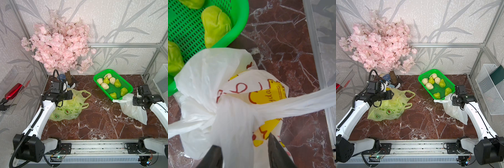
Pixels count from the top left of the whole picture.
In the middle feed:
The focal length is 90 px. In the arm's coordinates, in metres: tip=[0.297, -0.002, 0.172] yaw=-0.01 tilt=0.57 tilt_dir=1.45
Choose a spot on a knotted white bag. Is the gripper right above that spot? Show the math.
Knotted white bag: pixel (204, 69)
Going straight down, the gripper lands at: (241, 110)
Offset right in the picture ~ -0.046 m
Offset up in the picture ~ 0.066 m
Picture right, in the arm's axes = (cos(yaw), sin(yaw)) = (cos(-0.01), sin(-0.01)) = (1.000, -0.010)
Picture up, in the arm's axes = (-sin(yaw), cos(yaw)) = (0.010, 1.000)
Move = offset right * picture right + offset up * picture up = -0.046 * (1.000, -0.010) + 0.066 * (0.010, 1.000) = (-0.045, 0.066) m
New position = tip + move = (0.297, -0.002) + (-0.045, 0.066) = (0.252, 0.064) m
Distance to move = sqrt((-0.045)**2 + 0.066**2) = 0.080 m
Lined up (within 0.02 m)? 0.080 >= 0.02, so no
